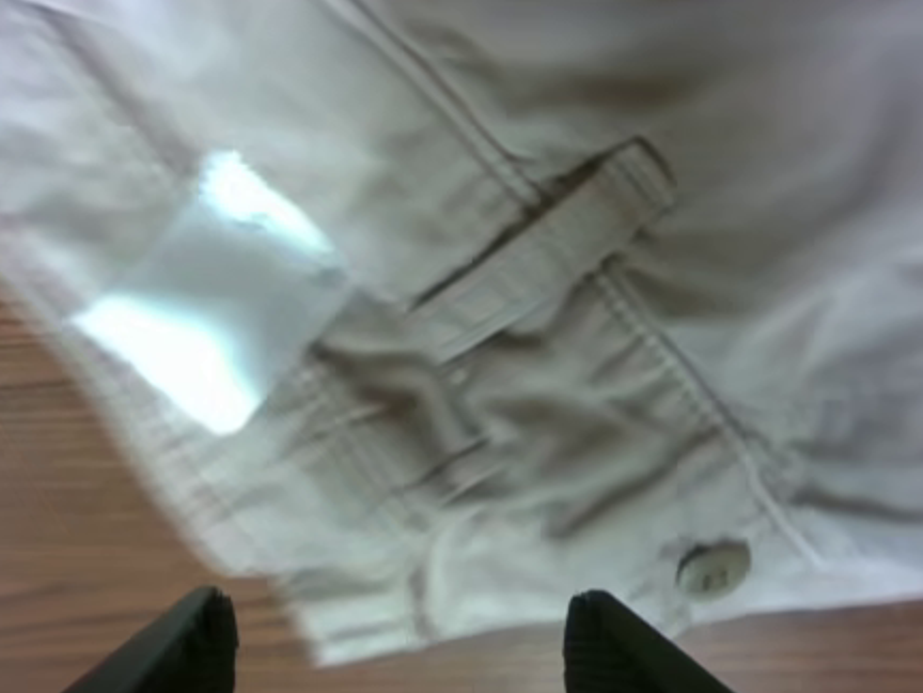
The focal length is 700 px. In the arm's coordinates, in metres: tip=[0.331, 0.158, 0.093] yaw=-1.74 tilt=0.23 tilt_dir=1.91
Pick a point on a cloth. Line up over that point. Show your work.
Cloth: at (699, 212)
Spot straight below the gripper: (478, 310)
Error right in the picture ≈ 0.049 m
Error up in the picture ≈ 0.030 m
Picture right, in the arm's axes = (cos(yaw), sin(yaw)) = (cos(-1.74), sin(-1.74)) = (-0.168, -0.986)
Picture up, in the arm's axes = (-sin(yaw), cos(yaw)) = (0.986, -0.168)
Move = error right × picture right + error up × picture up = 0.049 × (-0.168, -0.986) + 0.030 × (0.986, -0.168) = (0.021, -0.053) m
New position = tip + move = (0.331, 0.158) + (0.021, -0.053) = (0.352, 0.105) m
Length of the move = √(0.021² + (-0.053)²) = 0.057 m
Lined up already (within 0.02 m)? 0.057 ≥ 0.02, so no
